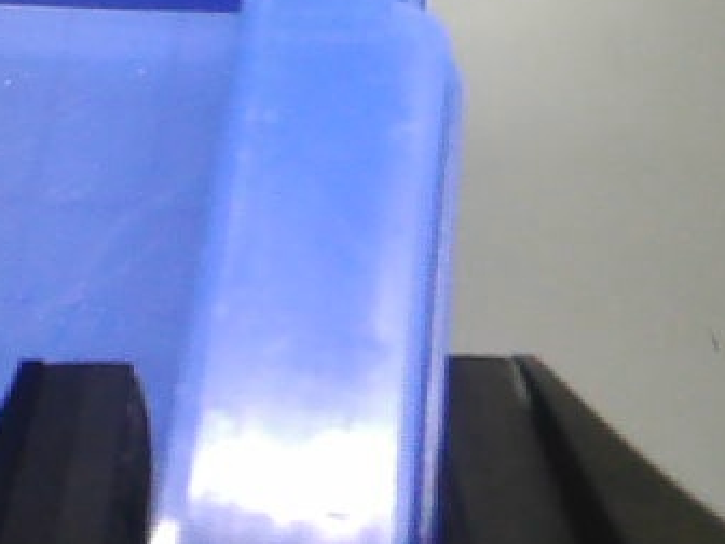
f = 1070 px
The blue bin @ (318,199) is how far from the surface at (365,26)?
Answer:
It comes to 0.020 m.
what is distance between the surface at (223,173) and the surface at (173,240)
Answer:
Best guess: 0.180 m.
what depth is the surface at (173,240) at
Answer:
The surface at (173,240) sits about 0.280 m away.
